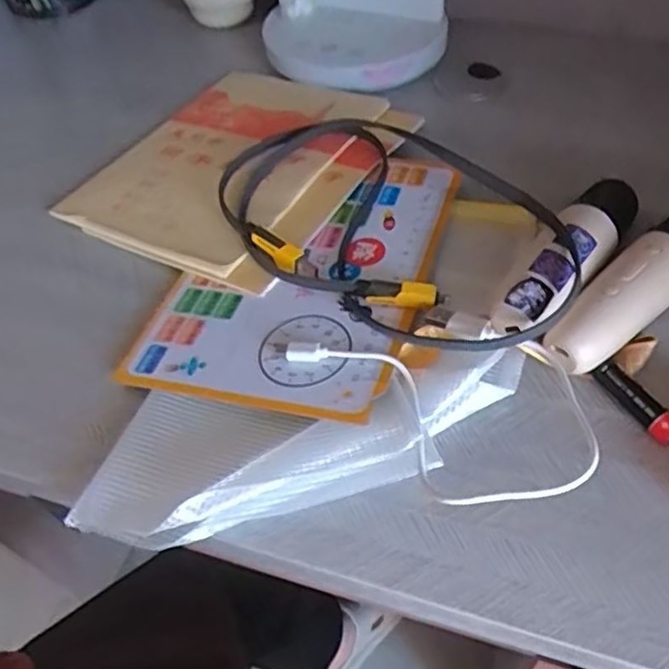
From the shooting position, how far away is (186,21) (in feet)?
1.85

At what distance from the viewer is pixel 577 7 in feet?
1.61

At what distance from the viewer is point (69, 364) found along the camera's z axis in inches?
14.09

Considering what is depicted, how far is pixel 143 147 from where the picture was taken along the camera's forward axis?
18.21 inches

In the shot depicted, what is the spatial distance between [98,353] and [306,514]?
0.15 meters

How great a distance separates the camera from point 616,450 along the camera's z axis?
28.3cm

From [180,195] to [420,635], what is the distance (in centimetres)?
74.2

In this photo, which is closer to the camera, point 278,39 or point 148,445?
point 148,445

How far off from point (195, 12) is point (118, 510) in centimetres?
44.3

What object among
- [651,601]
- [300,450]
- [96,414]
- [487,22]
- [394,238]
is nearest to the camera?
[651,601]

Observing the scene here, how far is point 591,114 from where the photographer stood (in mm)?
452

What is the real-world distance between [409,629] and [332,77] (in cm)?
76.1

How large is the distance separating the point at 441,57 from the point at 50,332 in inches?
14.01

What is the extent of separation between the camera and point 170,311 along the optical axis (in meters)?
0.36

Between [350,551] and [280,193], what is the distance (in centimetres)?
23.0

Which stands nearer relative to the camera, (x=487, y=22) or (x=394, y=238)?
(x=394, y=238)

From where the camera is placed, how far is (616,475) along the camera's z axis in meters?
0.28

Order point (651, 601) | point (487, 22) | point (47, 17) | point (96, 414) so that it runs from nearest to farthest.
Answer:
point (651, 601) < point (96, 414) < point (487, 22) < point (47, 17)

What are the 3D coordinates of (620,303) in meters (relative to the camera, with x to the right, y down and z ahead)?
(0.138, -0.015, 0.301)

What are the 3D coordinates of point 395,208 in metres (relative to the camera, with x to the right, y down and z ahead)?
(0.038, -0.076, 0.388)

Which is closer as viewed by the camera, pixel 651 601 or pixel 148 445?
pixel 651 601

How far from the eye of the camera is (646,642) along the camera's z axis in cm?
23.3

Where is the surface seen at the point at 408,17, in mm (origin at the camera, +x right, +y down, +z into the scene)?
(58, -247, 502)
